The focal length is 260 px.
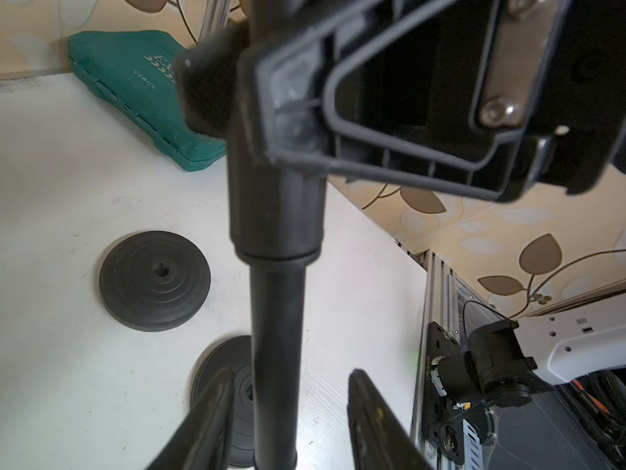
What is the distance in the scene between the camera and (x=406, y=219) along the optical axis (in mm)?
675

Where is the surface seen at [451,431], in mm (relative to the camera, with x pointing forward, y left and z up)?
(396, -198, -266)

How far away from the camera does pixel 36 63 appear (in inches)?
13.69

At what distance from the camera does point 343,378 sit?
14.05 inches

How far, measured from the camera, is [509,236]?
609 mm

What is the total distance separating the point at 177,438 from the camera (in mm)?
61

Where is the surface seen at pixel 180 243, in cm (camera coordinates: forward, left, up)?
(30.6, 16.2, -1.0)

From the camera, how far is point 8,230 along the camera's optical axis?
0.234 metres

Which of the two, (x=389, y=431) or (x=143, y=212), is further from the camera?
(x=143, y=212)

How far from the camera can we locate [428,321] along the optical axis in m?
0.524

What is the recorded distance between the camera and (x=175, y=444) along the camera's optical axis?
0.195ft

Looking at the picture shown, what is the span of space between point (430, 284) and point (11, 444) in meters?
0.640

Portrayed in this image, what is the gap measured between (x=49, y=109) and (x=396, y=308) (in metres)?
0.603

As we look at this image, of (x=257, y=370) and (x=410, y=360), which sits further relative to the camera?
(x=410, y=360)

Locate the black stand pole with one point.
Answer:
(275, 310)

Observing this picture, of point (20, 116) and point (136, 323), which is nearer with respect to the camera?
point (136, 323)

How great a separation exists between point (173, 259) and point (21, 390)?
0.494 ft

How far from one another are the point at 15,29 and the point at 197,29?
0.343 m
